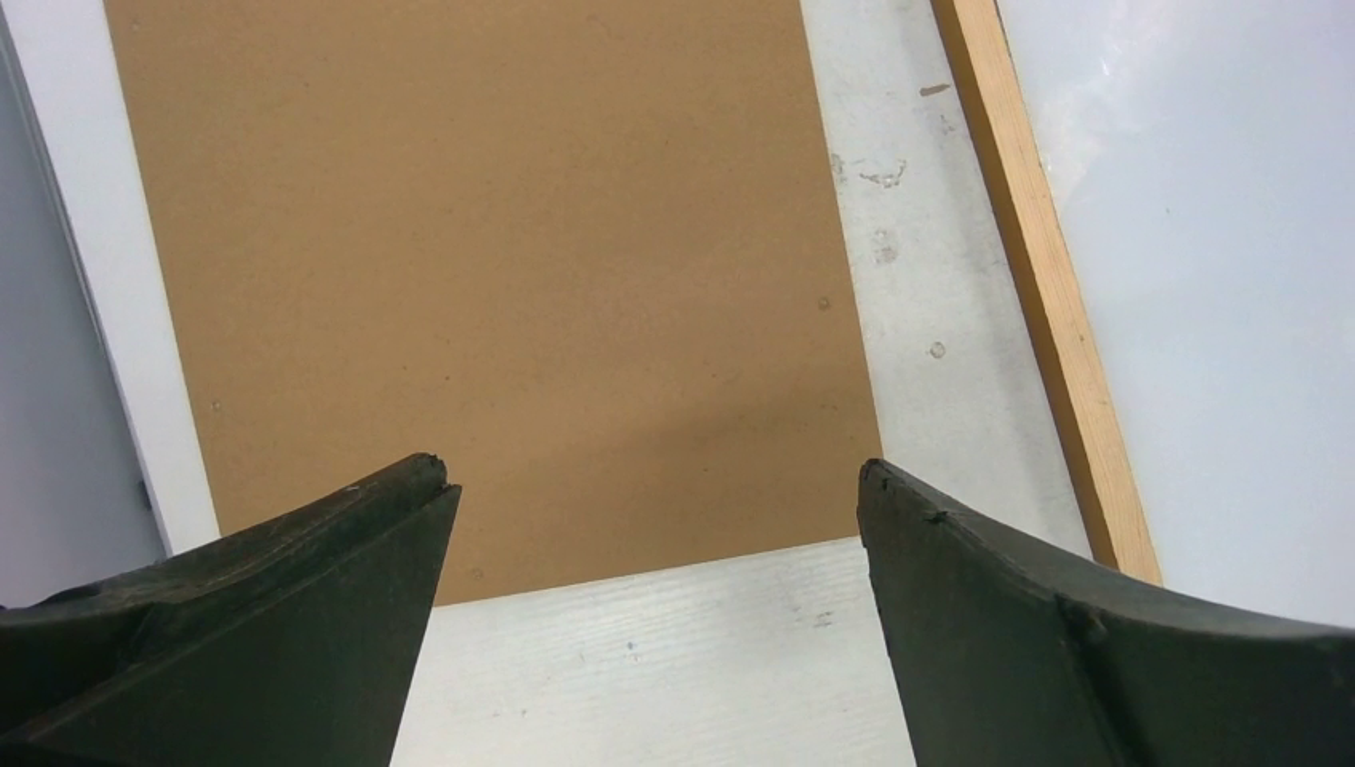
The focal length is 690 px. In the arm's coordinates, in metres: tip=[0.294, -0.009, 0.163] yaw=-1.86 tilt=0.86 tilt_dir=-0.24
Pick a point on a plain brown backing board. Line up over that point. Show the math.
Plain brown backing board: at (491, 200)
Going straight down, the gripper lands at: (686, 422)
Offset right in the image ≈ -0.086 m
Offset up in the image ≈ 0.097 m
Image right, in the arm's axes = (cos(yaw), sin(yaw)) = (cos(-1.86), sin(-1.86)) = (-0.285, -0.958)
Image up, in the arm's axes = (-sin(yaw), cos(yaw)) = (0.958, -0.285)
Move = offset right × image right + offset up × image up = -0.086 × (-0.285, -0.958) + 0.097 × (0.958, -0.285) = (0.117, 0.055) m
Goal = tip + move = (0.294, -0.009) + (0.117, 0.055) = (0.411, 0.046) m
Distance to move = √(0.117² + 0.055²) = 0.129 m
Lined up to begin with (within 0.02 m)? 0.129 ≥ 0.02, so no
